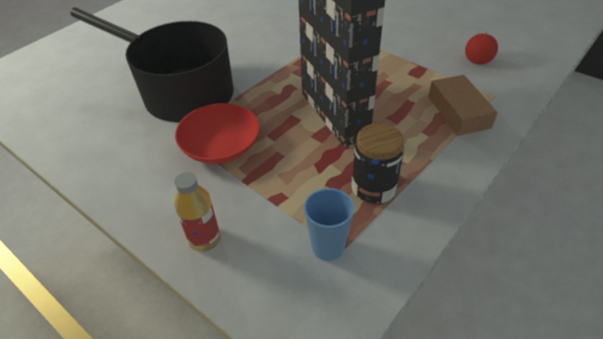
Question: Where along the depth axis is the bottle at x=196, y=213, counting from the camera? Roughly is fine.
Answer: 634 mm

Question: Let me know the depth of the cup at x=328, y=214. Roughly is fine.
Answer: 680 mm

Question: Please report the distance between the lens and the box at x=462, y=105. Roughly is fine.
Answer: 860 mm

